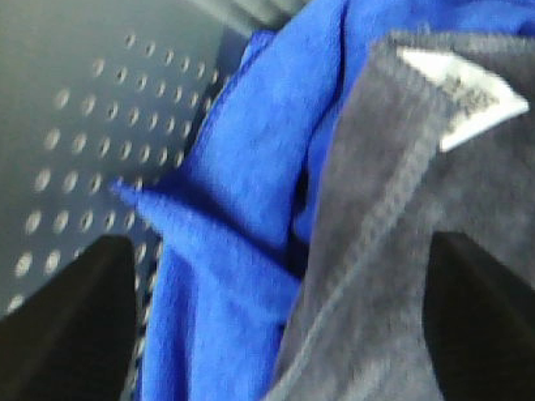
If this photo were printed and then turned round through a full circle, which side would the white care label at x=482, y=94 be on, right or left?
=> Right
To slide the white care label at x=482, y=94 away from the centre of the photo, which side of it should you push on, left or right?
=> Left
